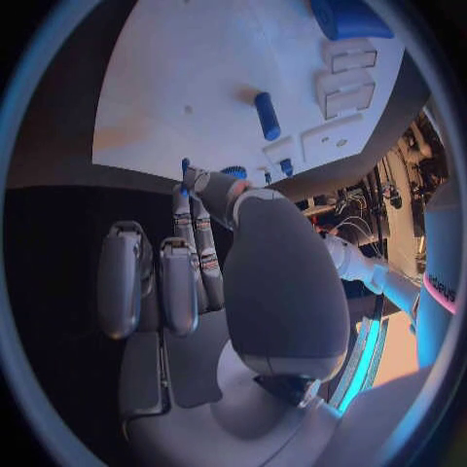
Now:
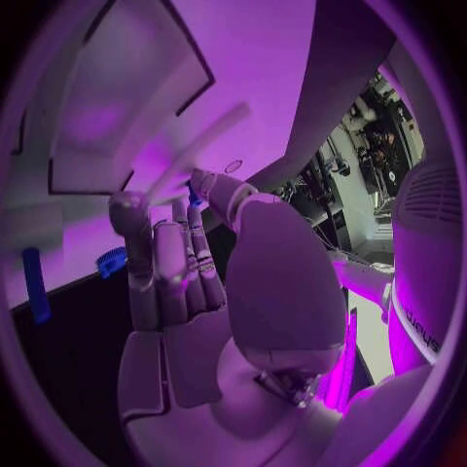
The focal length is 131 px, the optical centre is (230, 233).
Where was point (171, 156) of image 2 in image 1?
[333, 120]
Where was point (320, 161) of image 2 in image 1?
[377, 179]
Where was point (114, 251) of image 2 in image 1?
[242, 167]
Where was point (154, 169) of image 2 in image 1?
[324, 121]
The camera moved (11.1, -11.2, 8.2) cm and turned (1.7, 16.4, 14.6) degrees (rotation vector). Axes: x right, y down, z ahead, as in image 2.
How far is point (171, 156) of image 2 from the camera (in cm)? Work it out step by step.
Match in image 1: (333, 120)
Lens distortion: too large to triangulate
Depth by eye ≈ 8.1 cm
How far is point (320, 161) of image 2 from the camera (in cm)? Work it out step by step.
Match in image 1: (377, 179)
Lens distortion: too large to triangulate
Depth by eye ≈ 54.3 cm
